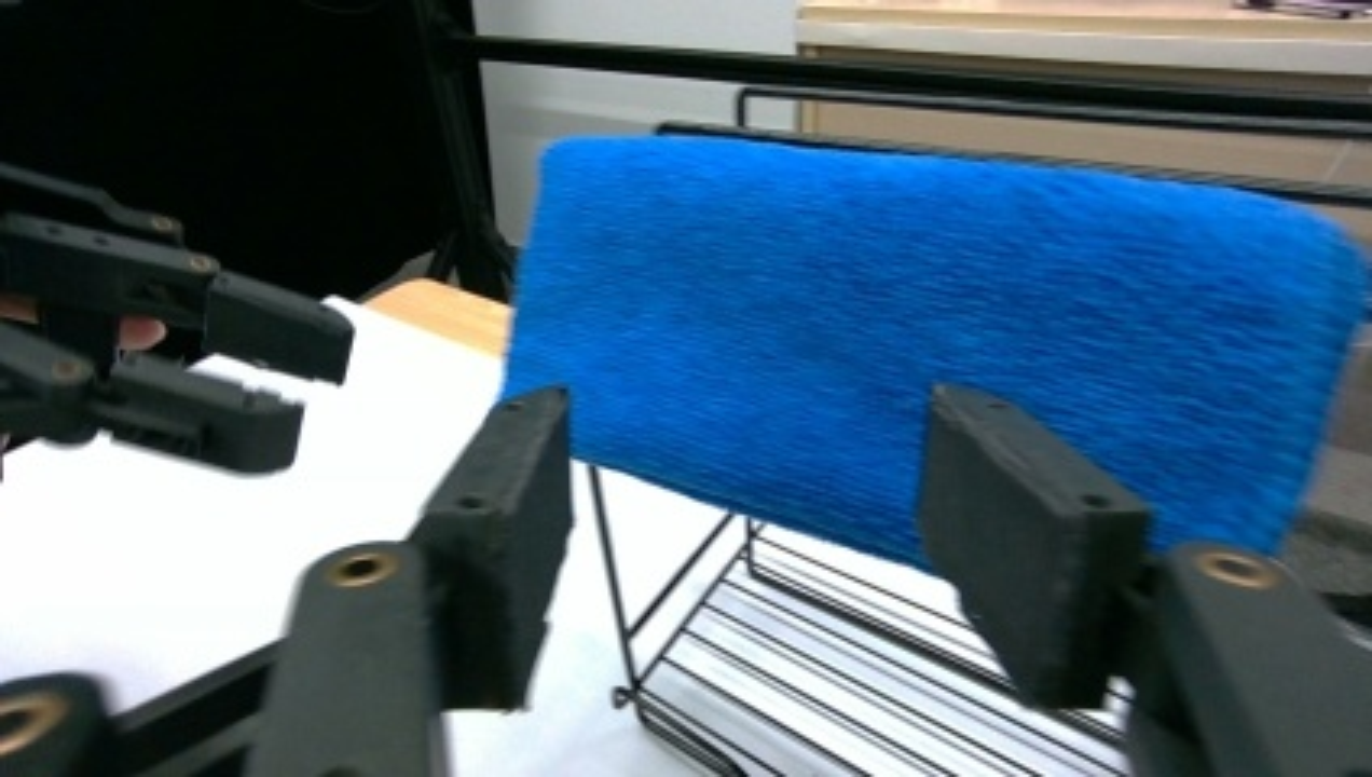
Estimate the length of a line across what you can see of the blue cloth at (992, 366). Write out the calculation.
Actual size ≈ 15.8 cm
Edge pixels: (516, 319), (1327, 400)
Size in pixels = √((1327 − 516)² + (400 − 319)²) = 815 px
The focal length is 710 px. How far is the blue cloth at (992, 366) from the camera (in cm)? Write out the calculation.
Distance = focal length × actual size / size in pixels = 710 × 15.8 / 815 = 13.8 cm
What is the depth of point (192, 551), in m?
0.44
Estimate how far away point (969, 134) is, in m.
1.28
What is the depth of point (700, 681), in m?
0.35
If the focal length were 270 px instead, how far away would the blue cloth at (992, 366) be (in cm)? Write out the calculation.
Distance = focal length × actual size / size in pixels = 270 × 15.8 / 815 = 5.2 cm
